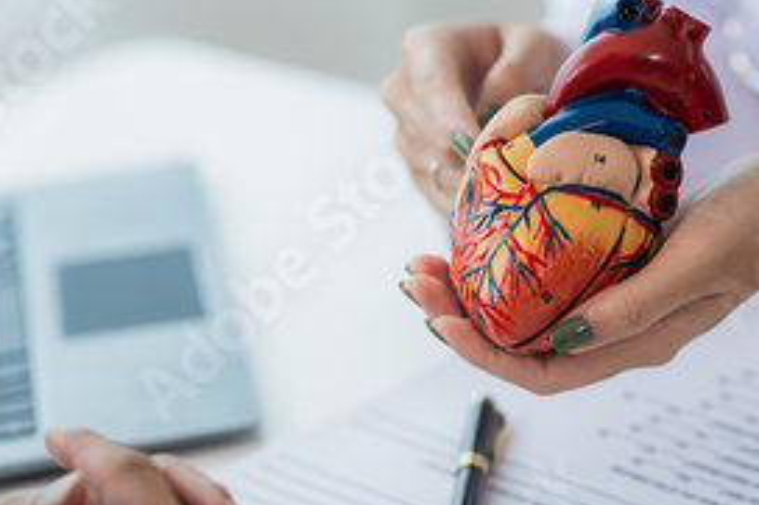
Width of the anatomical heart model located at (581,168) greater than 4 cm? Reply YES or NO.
YES.
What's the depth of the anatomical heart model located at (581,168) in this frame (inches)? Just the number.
32.2
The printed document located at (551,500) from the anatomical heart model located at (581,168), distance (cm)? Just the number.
14.2
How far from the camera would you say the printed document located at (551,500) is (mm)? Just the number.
881
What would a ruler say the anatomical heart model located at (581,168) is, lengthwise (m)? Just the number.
0.136
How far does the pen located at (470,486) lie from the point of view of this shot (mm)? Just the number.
876
